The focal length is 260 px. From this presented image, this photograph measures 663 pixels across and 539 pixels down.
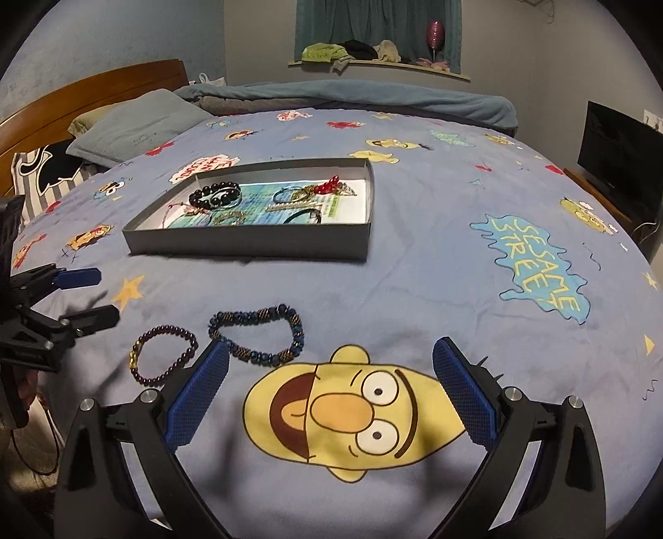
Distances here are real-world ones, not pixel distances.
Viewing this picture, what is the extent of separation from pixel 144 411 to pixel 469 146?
2.534ft

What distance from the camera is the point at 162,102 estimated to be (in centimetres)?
87.0

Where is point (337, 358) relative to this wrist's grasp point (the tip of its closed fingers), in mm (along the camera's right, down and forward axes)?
(5, 19, 27)

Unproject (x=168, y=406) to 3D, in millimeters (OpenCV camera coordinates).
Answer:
(-50, 42, 60)

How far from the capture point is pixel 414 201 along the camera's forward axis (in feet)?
0.99

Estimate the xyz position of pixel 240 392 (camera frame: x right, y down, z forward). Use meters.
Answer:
(-0.055, 0.077, 0.143)

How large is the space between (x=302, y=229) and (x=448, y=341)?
0.14m

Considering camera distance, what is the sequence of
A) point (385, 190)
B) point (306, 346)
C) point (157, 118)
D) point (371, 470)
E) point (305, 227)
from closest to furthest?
point (371, 470) < point (306, 346) < point (305, 227) < point (385, 190) < point (157, 118)

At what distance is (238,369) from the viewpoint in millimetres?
154

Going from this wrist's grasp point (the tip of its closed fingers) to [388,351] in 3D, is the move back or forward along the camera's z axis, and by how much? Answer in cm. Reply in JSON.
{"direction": "forward", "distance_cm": 2.4}

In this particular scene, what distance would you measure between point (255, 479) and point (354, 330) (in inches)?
4.59

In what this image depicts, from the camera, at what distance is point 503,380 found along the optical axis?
12.8 cm

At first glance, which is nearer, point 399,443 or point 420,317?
point 399,443

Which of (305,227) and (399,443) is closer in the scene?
(399,443)

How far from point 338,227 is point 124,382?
22.3 centimetres

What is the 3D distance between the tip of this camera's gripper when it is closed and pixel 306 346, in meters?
0.04

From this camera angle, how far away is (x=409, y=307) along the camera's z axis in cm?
17.2

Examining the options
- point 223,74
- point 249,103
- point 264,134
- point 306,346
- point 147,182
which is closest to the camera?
point 306,346

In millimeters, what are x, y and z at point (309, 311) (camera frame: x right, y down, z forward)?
(-13, 28, 180)

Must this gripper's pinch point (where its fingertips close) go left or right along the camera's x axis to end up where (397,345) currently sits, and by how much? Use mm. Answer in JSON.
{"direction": "right", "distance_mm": 43}

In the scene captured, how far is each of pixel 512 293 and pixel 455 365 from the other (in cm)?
15.5

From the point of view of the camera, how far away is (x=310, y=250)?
0.711ft

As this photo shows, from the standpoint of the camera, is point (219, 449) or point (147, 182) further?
point (147, 182)

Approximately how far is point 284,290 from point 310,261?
37 mm

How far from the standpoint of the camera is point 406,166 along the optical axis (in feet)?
1.33

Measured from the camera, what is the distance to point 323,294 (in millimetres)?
191

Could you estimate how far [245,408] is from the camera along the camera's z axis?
0.14 meters
